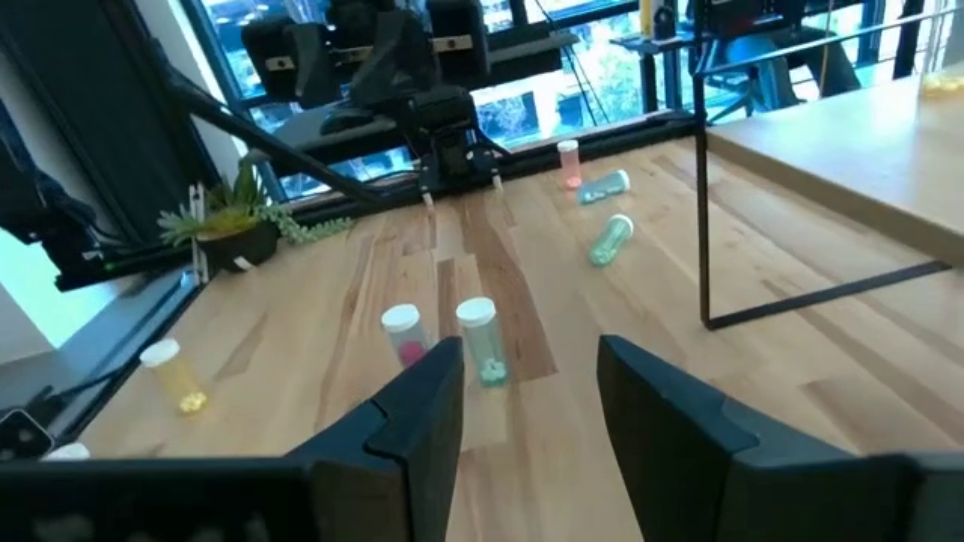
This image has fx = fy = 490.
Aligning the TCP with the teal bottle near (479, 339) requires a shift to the left.
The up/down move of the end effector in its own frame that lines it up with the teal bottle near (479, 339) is 106 mm down.
